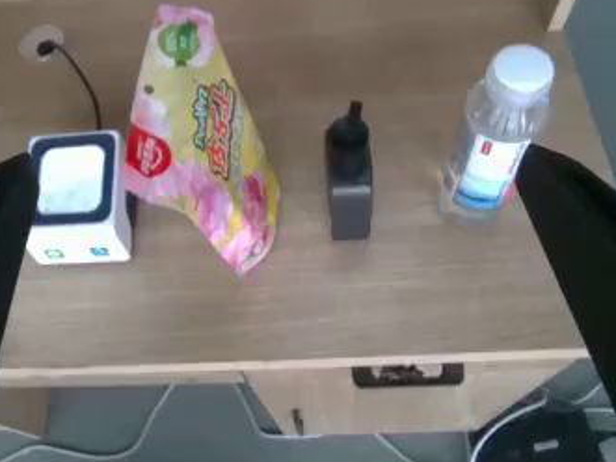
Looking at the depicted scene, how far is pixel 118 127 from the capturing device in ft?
2.034

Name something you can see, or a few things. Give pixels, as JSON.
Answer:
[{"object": "pouch", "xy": [200, 129]}]

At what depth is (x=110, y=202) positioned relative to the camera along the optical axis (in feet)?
1.775

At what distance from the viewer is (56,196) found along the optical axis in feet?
1.771

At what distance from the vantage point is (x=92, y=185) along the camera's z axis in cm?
54.8

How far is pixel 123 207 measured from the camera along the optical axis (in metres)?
0.558

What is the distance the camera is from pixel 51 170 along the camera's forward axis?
55.1 centimetres
